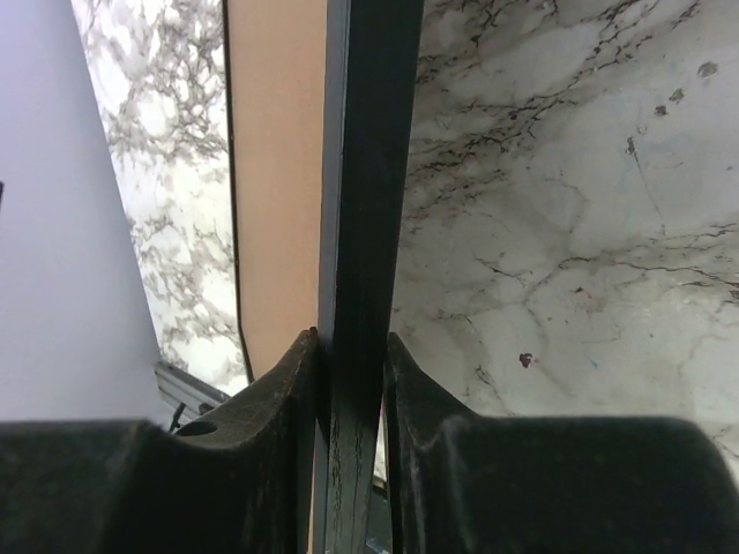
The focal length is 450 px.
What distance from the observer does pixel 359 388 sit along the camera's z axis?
0.126m

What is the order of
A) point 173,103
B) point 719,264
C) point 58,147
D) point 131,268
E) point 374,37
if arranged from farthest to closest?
point 131,268, point 58,147, point 173,103, point 719,264, point 374,37

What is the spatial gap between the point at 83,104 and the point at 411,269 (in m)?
0.662

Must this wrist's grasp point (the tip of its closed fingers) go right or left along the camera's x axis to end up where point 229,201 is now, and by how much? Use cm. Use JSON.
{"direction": "left", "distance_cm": 13.7}

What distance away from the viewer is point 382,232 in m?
0.108

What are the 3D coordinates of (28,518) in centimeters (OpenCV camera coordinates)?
(-2.3, 1.6, 3.0)

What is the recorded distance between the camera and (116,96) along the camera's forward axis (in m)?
0.594

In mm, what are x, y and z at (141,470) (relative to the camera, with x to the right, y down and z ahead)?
(-17, 14, 32)

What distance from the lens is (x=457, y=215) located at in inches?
10.25

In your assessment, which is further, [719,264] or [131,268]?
[131,268]

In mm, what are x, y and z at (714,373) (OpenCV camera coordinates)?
(144, 39, 189)

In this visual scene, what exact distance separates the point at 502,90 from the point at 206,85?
1.021 ft

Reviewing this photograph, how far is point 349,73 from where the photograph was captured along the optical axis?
92mm

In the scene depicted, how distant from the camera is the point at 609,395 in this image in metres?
0.224

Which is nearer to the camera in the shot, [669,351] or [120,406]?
[669,351]

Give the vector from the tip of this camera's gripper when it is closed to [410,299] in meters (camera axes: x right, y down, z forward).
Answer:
(0.031, -0.007, 0.155)

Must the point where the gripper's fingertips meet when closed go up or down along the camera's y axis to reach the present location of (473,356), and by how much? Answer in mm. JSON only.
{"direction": "down", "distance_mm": 27}

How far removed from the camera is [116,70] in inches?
22.49

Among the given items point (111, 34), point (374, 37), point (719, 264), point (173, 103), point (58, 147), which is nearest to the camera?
point (374, 37)

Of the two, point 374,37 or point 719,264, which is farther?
point 719,264

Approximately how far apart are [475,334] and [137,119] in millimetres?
516

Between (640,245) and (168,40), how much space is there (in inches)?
18.59

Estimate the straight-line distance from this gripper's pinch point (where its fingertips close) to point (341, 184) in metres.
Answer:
0.063

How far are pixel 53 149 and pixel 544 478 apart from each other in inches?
32.42

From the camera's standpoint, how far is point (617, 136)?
0.630 feet

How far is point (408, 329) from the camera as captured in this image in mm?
313

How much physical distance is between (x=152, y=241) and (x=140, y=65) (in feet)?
0.763
